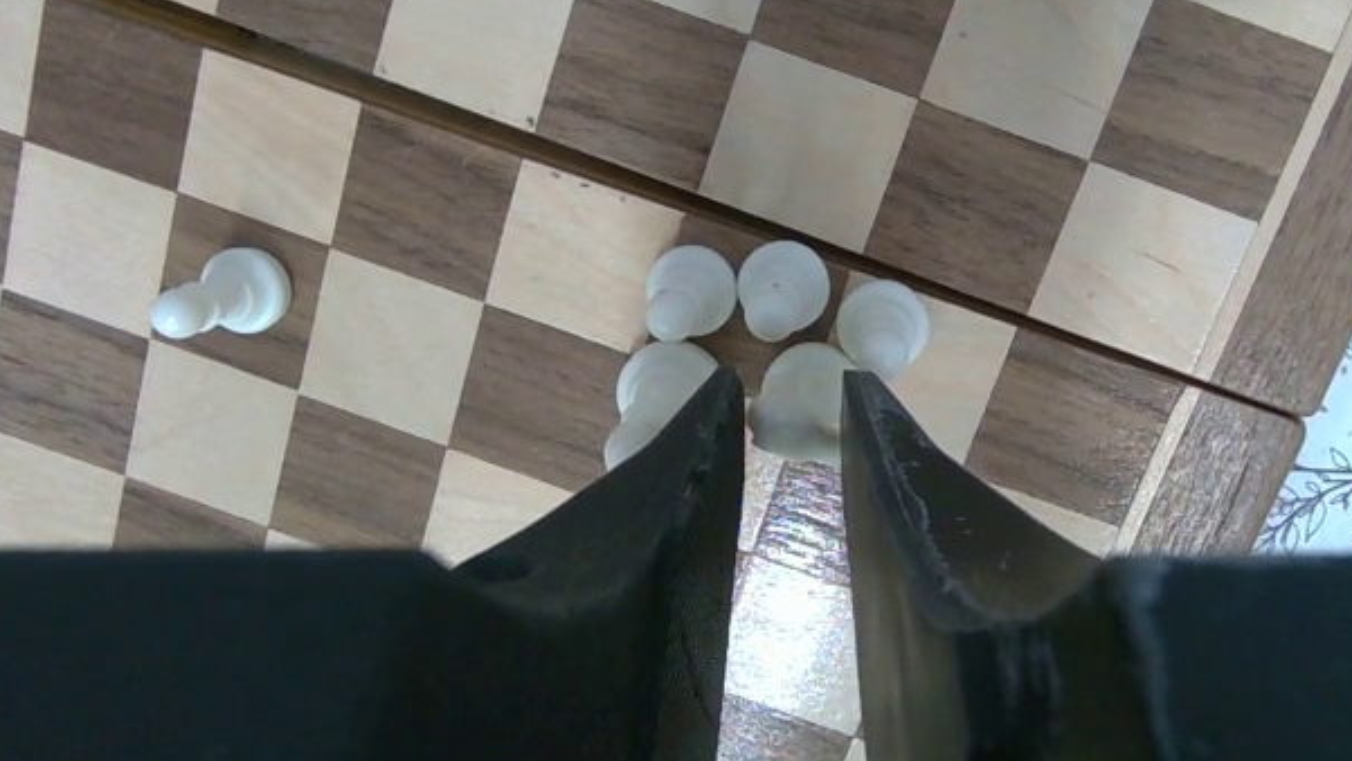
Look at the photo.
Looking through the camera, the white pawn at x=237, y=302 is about 7 in away.
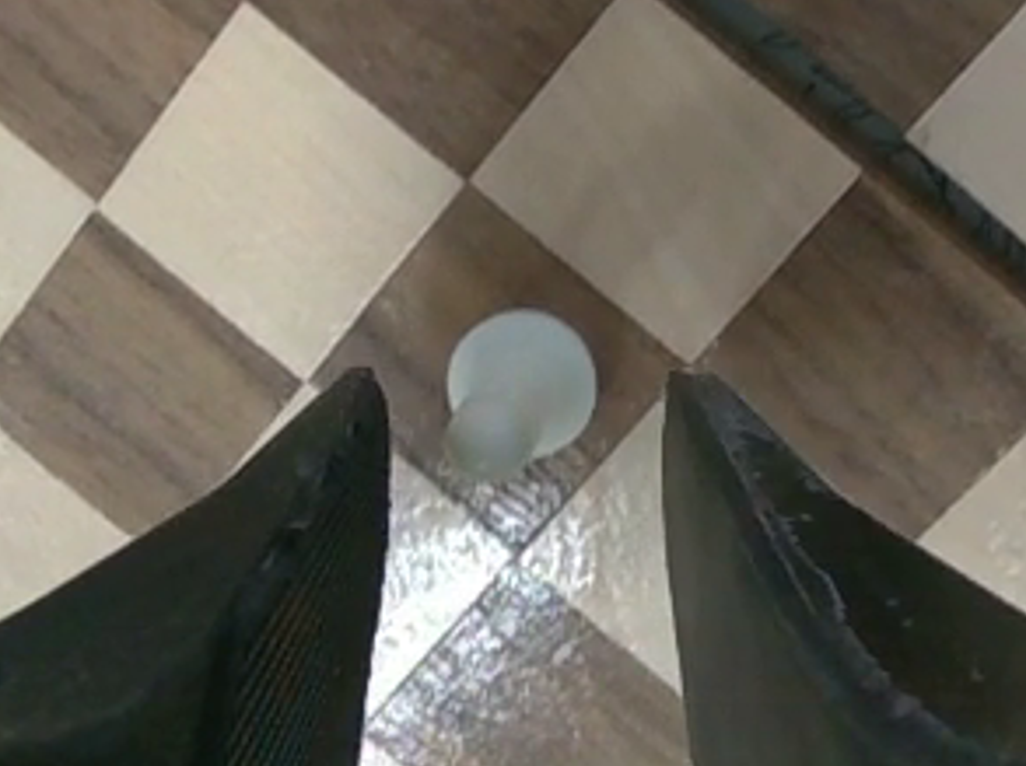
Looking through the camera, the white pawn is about 6 in away.
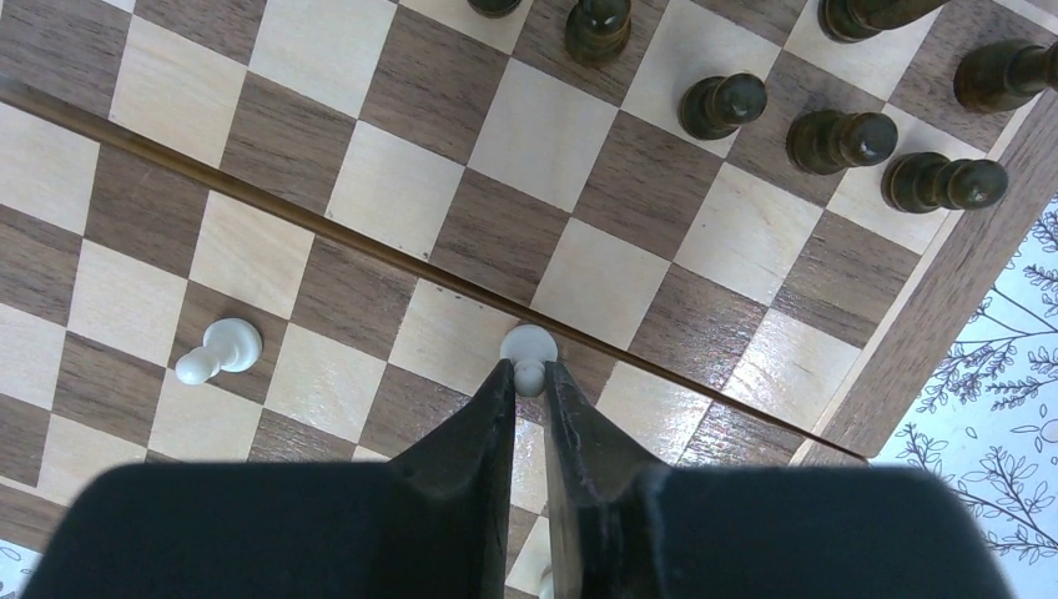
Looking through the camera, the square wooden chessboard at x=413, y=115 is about 6 in away.
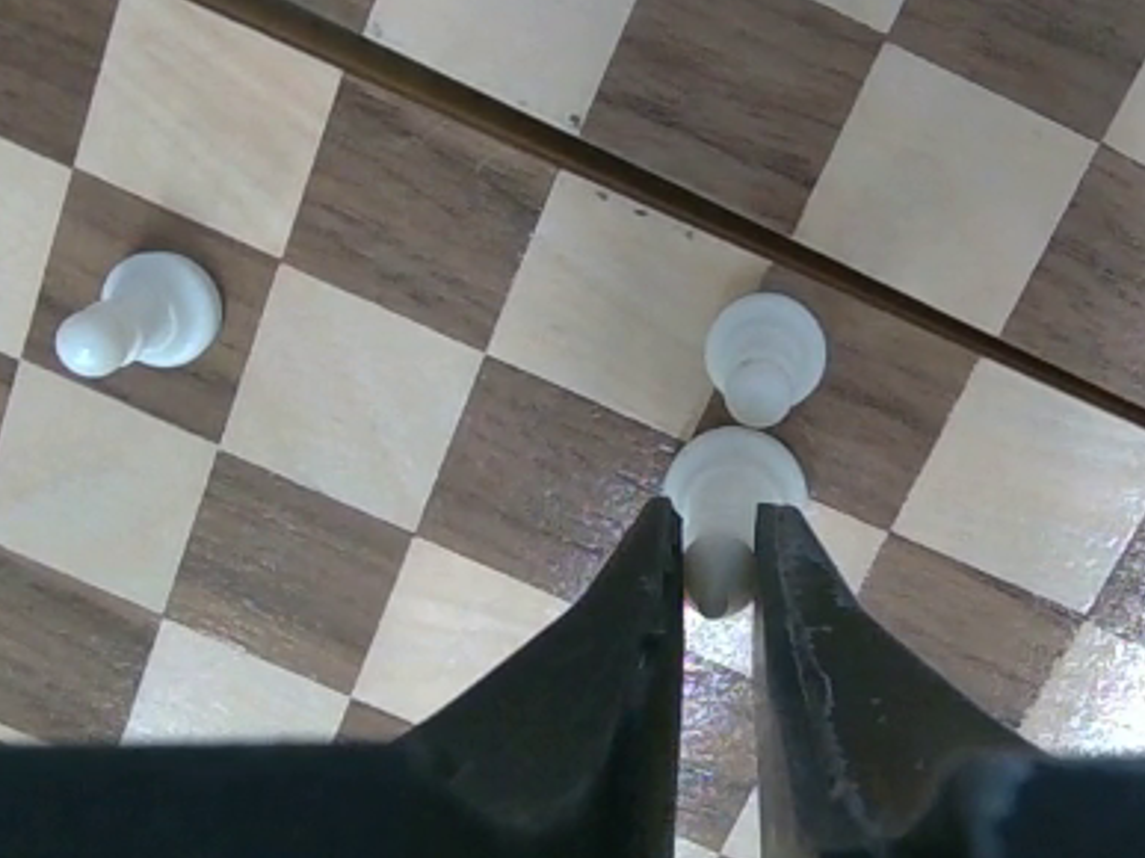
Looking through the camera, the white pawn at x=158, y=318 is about 7 in away.
